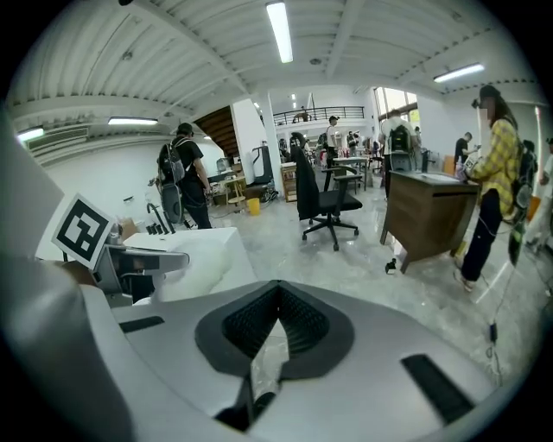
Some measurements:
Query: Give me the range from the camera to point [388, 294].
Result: Approximately 67.9 cm
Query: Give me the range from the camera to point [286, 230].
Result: Approximately 172.1 cm
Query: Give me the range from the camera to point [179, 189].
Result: Approximately 123.7 cm
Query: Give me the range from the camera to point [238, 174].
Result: Approximately 346.8 cm
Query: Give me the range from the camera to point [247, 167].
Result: Approximately 348.0 cm
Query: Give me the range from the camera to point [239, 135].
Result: Approximately 305.2 cm
